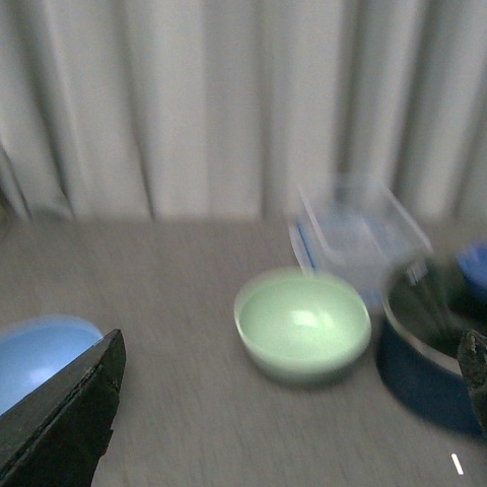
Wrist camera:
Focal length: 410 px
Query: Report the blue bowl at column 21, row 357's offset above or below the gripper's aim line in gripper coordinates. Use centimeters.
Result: 23.0cm down
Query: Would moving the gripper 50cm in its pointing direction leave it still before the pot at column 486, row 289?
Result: no
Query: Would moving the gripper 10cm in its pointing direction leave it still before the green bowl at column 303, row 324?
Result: yes
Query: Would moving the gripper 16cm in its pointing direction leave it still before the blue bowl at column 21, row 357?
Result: yes
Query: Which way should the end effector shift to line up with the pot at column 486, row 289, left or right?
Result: right
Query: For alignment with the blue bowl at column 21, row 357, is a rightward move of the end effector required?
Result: no
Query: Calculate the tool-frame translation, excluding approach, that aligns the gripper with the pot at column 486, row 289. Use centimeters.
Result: 19.3cm to the right; 13.3cm down
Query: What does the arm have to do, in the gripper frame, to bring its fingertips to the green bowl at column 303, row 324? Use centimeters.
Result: 4.9cm to the right; 22.7cm down; 27.1cm forward
